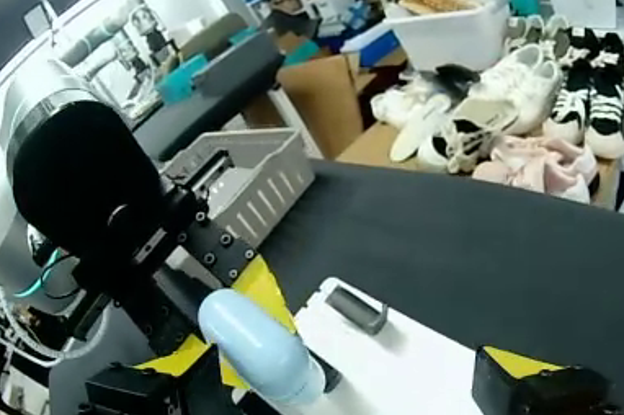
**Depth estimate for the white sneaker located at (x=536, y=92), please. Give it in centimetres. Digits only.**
70.3

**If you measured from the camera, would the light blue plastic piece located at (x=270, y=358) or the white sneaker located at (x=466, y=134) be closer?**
light blue plastic piece

